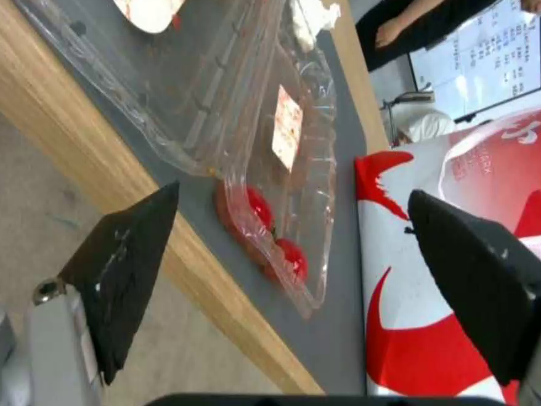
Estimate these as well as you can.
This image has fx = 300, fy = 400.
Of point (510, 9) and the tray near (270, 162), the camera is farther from point (510, 9).
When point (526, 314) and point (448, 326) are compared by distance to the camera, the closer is point (526, 314).
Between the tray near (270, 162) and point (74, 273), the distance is 6.3 inches.
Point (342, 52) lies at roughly 21.1 inches from the camera.
